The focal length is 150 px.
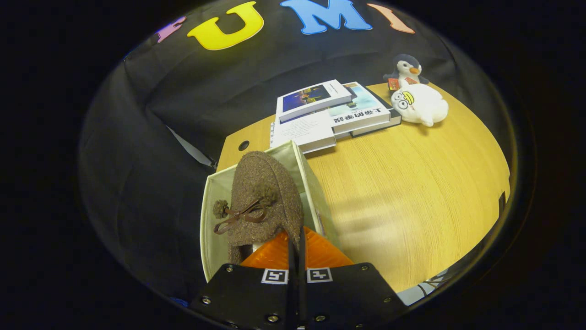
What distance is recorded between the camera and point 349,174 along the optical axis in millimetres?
345

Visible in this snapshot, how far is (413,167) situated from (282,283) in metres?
0.37

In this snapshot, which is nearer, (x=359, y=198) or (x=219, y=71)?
(x=359, y=198)

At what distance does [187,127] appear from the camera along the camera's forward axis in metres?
0.69

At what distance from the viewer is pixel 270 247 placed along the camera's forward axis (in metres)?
0.10

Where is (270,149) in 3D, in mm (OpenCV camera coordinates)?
(-43, -39, 237)

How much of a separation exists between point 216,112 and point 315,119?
57.9cm

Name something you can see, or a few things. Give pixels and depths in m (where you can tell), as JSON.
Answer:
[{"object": "brown shoe", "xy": [263, 197], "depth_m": 0.136}, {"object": "open storage box", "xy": [316, 183]}]

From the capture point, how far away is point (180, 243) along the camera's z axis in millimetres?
463

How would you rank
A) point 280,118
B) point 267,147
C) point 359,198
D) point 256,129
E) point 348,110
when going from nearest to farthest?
1. point 359,198
2. point 348,110
3. point 280,118
4. point 267,147
5. point 256,129

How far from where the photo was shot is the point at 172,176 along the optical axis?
596 mm

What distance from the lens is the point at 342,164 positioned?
0.37 metres

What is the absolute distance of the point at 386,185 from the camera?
11.55 inches

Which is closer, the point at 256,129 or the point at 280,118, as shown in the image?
the point at 280,118

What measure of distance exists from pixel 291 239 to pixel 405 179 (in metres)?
0.30

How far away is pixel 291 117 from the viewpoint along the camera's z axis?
0.43 meters

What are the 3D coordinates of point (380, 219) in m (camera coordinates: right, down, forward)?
(0.173, 0.116, 0.265)

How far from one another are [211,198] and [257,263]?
21.3 cm
